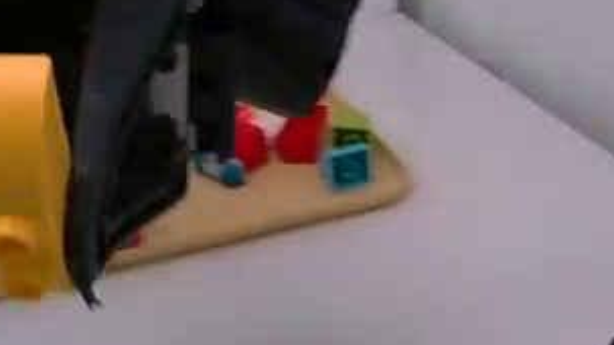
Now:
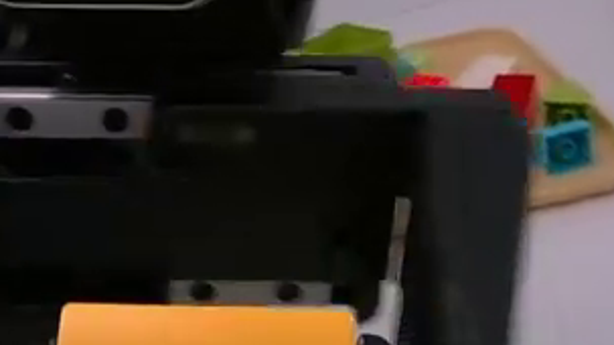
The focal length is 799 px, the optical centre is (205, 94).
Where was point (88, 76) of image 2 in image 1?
moved
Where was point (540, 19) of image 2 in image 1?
hidden
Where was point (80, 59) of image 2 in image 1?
moved
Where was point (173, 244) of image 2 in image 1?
moved
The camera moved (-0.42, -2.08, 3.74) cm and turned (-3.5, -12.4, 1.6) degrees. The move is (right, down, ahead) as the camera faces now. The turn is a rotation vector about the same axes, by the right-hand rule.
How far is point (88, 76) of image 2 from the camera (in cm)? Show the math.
Same point in image 1: it moved, so can't triangulate
Depth ~ 16.1 cm
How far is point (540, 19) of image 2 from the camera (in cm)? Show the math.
Same point in image 1: hidden, so can't triangulate
Depth ~ 74.7 cm
